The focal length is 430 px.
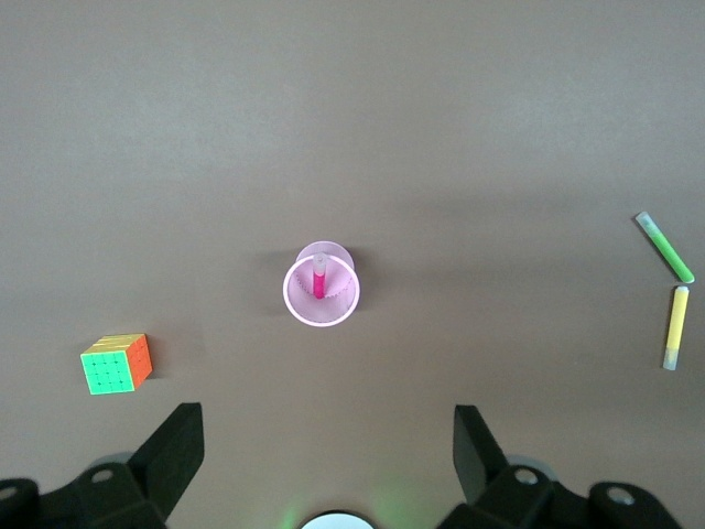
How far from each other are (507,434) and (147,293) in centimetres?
59.0

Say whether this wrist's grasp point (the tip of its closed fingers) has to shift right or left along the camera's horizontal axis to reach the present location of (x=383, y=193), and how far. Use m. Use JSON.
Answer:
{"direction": "right", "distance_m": 0.048}

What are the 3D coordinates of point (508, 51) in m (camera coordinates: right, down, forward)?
(0.193, -0.276, 0.536)

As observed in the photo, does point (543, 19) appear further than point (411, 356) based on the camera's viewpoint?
No

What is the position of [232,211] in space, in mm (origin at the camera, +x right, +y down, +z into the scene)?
(-166, -79, 577)

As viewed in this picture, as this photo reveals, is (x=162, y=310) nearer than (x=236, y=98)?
No

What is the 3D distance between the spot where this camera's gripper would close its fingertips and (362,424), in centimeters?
53.2

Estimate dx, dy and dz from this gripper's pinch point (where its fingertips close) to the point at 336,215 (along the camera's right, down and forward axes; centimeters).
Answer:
(-1.6, -13.5, 41.9)

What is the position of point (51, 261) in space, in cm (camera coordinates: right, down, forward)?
(-42.1, -1.0, 58.5)

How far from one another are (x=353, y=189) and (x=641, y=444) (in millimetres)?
627

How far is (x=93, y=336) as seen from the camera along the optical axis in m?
0.61

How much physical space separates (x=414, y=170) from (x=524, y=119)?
0.16 meters

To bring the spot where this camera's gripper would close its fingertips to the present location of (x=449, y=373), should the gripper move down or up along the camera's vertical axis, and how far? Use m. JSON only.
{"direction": "down", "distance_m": 0.095}

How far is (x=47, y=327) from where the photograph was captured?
0.61m

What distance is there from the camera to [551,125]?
56.1 centimetres

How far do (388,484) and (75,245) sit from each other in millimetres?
594

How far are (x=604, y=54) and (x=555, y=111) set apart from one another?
0.290 feet

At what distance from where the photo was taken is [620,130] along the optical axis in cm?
56.6

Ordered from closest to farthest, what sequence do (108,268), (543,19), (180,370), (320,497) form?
1. (543,19)
2. (108,268)
3. (180,370)
4. (320,497)

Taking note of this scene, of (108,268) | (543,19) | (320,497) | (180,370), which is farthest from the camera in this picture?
(320,497)

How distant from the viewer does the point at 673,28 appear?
0.54 meters

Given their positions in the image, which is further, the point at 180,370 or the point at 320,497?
the point at 320,497

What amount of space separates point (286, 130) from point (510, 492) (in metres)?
0.53

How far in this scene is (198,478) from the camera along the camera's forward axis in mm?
681

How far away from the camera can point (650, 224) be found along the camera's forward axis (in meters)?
0.59

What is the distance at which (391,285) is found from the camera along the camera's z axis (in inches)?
24.01

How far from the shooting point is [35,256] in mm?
582
